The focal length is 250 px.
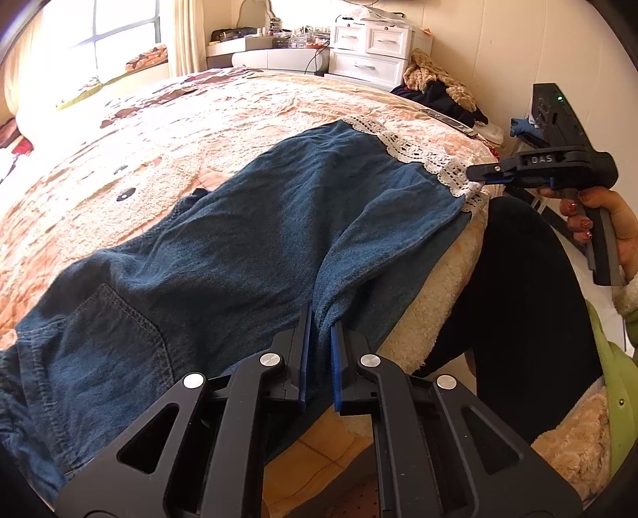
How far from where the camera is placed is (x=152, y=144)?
1.107 feet

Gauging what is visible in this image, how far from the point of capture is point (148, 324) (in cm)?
10.5

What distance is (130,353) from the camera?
0.322 feet

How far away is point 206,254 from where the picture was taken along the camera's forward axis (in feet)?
0.443

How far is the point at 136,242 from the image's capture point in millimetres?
146

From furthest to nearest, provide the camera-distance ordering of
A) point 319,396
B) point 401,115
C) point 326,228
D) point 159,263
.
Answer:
point 401,115 → point 326,228 → point 159,263 → point 319,396

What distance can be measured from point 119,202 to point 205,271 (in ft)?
0.715

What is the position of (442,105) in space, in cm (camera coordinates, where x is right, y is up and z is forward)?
(57.5, 69.3, 88.2)

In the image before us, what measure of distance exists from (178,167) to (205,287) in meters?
0.226

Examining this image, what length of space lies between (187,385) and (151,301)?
68mm

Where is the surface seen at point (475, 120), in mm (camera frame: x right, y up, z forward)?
(819, 700, 944)

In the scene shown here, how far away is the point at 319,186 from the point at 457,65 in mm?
1616

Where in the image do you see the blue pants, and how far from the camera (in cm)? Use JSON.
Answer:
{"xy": [247, 238], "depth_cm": 15.0}

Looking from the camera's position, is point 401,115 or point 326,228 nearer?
point 326,228

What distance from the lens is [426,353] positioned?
162 millimetres

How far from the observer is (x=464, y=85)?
103.1 centimetres

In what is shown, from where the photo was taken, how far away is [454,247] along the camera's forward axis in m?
0.206

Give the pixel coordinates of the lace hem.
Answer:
(414, 153)

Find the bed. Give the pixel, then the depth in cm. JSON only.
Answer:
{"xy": [119, 159], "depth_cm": 31.3}

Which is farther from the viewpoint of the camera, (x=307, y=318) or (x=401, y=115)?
(x=401, y=115)
